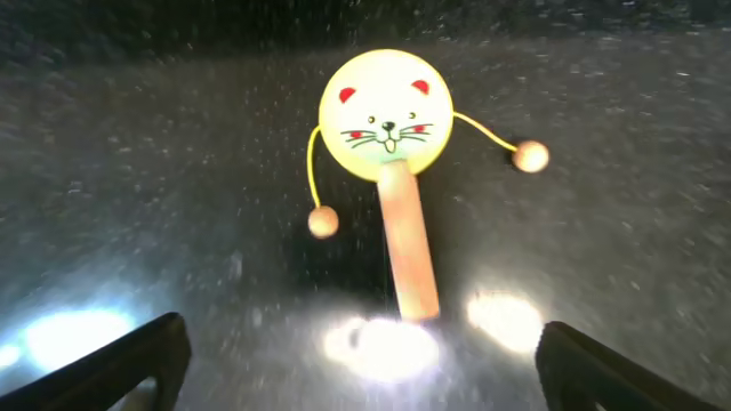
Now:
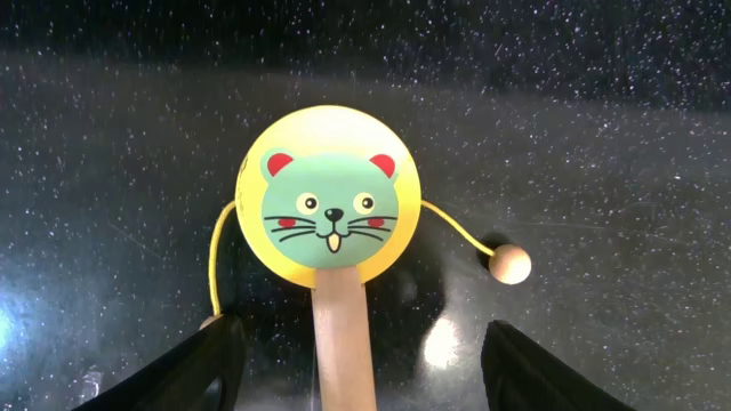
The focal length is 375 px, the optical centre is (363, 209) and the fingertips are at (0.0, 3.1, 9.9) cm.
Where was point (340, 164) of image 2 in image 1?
[390, 90]
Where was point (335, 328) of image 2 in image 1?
[395, 201]
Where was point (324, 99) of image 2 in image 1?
[374, 47]
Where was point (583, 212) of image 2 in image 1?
[593, 112]
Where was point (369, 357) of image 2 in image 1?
[423, 226]
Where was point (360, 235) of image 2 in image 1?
[408, 139]
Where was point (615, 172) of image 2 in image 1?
[620, 77]
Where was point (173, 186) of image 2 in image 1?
[276, 123]
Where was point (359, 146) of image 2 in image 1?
[402, 76]
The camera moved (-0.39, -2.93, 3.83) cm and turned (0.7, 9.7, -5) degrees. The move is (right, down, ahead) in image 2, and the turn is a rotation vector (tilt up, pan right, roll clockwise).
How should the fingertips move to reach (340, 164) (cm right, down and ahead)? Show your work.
In image 1: (390, 90)
Lens distortion: small
With the camera's turn undone = (390, 90) rotated by (-0.7, -9.7, 5) degrees = (337, 95)
Disparity in y = 95 − 164 = -69 px
Pixels from centre = 95 − 209 = -114 px
Depth = (focal length × move down − pixels from centre × move ahead) ÷ disparity = (375 × (-2.93) − (-114) × 3.83) ÷ (-69) = (-1098.75 − (-436.62)) ÷ (-69) = -662.13 ÷ (-69) = 9.6 cm
Right of the camera = (x − centre x) × depth ÷ focal length = (340 − 363) × 9.6 ÷ 375 = -0.6 cm
Down from the camera = (y − centre y) × depth ÷ focal length = (164 − 209) × 9.6 ÷ 375 = -1.2 cm
Offset = (right, down, depth) − fingertips = (-0.6, -1.2, 9.6) − (0.0, 3.1, 9.9) = (-0.6, -4.3, -0.3) cm
Between the fingers? no
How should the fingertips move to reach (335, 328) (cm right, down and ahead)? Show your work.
In image 1: (395, 201)
Lens distortion: small
With the camera's turn undone = (395, 201) rotated by (-0.7, -9.7, 5) degrees = (332, 206)
Disparity in y = 206 − 328 = -122 px
Pixels from centre = 206 − 209 = -3 px
Depth = (focal length × move down − pixels from centre × move ahead) ÷ disparity = (375 × (-2.93) − (-3) × 3.83) ÷ (-122) = (-1098.75 − (-11.49)) ÷ (-122) = -1087.26 ÷ (-122) = 8.9 cm
Right of the camera = (x − centre x) × depth ÷ focal length = (335 − 363) × 8.9 ÷ 375 = -0.7 cm
Down from the camera = (y − centre y) × depth ÷ focal length = (328 − 209) × 8.9 ÷ 375 = 2.8 cm
Offset = (right, down, depth) − fingertips = (-0.7, 2.8, 8.9) − (0.0, 3.1, 9.9) = (-0.7, -0.3, -1.0) cm
Between the fingers? yes
